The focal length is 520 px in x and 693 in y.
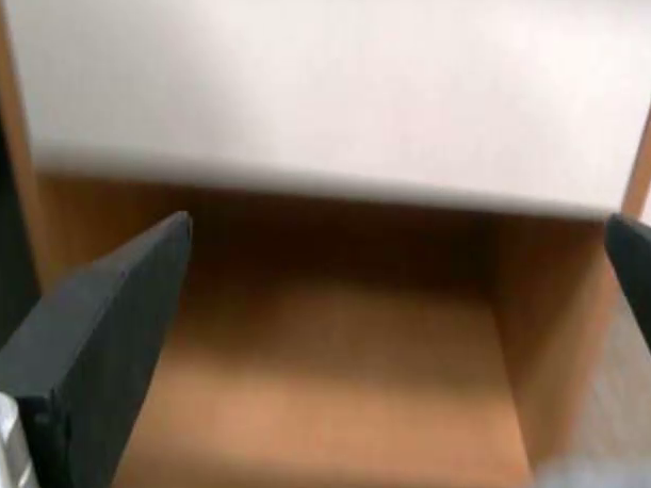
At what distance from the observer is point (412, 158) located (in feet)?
0.992

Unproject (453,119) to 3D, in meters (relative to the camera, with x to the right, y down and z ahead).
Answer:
(0.072, -0.052, 0.289)

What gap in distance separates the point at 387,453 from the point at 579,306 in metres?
0.185

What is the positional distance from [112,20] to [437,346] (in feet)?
1.248

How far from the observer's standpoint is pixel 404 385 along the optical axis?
1.647 ft

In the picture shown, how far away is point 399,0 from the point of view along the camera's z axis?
26.4cm

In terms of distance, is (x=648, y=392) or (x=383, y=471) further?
(x=648, y=392)

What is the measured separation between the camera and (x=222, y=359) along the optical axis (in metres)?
0.514

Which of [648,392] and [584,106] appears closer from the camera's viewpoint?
[584,106]

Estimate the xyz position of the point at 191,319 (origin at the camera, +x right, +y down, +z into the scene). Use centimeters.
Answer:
(-13.7, 5.7, 54.6)

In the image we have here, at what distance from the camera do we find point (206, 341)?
52.8 cm

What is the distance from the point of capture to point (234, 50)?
28.4 cm

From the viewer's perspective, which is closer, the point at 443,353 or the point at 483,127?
the point at 483,127

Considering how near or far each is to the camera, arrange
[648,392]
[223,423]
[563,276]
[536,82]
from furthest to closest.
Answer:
[648,392] → [223,423] → [563,276] → [536,82]

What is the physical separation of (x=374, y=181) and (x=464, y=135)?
0.055m

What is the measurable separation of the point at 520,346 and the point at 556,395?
8.7 centimetres

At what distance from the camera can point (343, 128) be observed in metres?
0.298

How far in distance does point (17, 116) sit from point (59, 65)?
0.132 ft

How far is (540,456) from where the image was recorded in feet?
1.400

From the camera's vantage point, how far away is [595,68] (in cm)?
27.0

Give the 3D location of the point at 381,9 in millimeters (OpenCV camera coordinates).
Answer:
(29, -91, 267)

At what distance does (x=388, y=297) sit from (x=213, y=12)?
0.354m

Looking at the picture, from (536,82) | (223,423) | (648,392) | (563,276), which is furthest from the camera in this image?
(648,392)
